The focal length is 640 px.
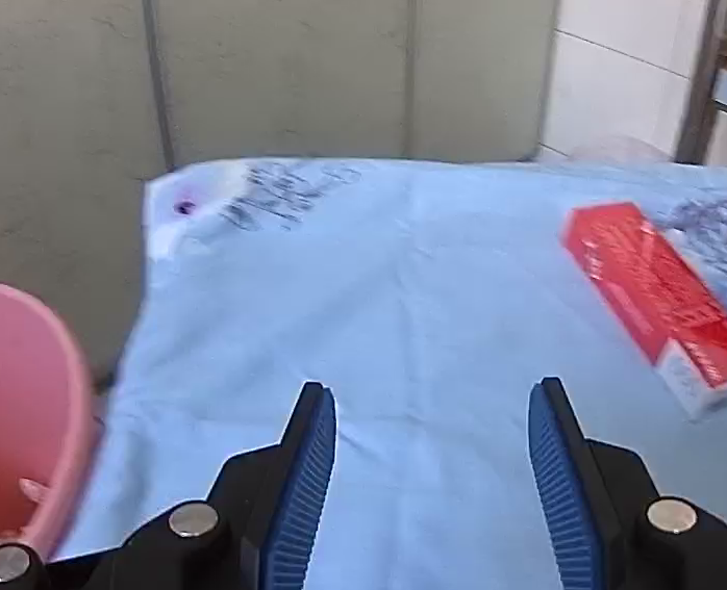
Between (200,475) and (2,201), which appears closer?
(200,475)

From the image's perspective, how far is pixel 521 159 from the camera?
126.4 cm

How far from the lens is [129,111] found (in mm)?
682

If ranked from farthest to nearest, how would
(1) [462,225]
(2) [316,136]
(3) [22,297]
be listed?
(2) [316,136], (1) [462,225], (3) [22,297]

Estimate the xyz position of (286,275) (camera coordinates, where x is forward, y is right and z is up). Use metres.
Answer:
(0.337, -0.040, 0.010)

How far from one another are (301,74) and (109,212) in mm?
306

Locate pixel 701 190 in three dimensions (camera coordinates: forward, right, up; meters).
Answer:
(0.370, 0.217, 0.065)

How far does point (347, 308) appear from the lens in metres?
0.320

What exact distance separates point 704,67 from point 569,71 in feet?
2.074

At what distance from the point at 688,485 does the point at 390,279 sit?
0.591 ft

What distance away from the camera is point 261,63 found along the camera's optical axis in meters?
0.762

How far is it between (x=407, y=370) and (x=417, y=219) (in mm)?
114

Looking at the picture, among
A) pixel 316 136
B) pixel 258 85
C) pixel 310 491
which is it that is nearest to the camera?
pixel 310 491

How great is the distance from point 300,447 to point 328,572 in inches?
5.32

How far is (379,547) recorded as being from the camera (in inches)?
8.81

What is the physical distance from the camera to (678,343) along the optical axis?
26.6cm

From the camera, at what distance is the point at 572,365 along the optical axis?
0.289 metres

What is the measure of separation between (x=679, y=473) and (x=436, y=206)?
0.209 meters

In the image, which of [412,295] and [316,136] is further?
[316,136]

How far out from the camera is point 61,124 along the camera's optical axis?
0.634 m

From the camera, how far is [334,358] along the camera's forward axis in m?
0.295

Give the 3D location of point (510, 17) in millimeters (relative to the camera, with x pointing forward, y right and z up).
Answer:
(1010, 247, 477)
